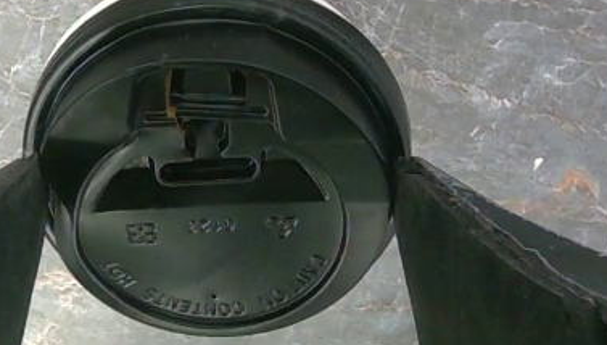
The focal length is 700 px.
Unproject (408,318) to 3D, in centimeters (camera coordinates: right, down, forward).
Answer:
(4.7, 6.6, 33.5)

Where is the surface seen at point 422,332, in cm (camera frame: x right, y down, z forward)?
(2.1, 2.9, 13.6)

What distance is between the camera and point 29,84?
0.260m

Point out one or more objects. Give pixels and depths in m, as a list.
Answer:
- round black lid (214,187): 0.147 m

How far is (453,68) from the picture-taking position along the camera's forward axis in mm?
285

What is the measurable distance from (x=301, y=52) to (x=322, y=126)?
0.052 ft

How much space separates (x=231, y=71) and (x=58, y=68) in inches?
1.49

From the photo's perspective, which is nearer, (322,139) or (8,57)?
(322,139)

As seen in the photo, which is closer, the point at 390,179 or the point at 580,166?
the point at 390,179

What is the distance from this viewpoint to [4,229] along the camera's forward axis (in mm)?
117

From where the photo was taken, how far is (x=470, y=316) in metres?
0.109

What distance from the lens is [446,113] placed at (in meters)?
0.293

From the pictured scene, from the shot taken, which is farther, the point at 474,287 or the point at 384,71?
the point at 384,71

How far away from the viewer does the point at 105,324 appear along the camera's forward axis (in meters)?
0.311

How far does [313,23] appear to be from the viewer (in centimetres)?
14.5

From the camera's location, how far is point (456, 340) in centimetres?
11.6

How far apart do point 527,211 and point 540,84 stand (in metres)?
0.059
